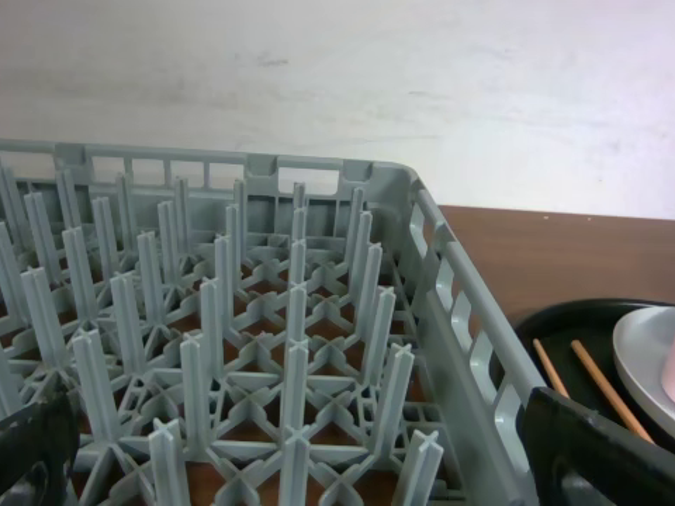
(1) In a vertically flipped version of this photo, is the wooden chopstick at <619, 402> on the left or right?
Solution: right
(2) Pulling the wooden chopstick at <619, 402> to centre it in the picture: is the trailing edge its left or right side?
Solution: right
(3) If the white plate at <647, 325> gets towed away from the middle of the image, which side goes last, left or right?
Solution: left
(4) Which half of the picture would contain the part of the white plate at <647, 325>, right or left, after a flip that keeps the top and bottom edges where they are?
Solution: left
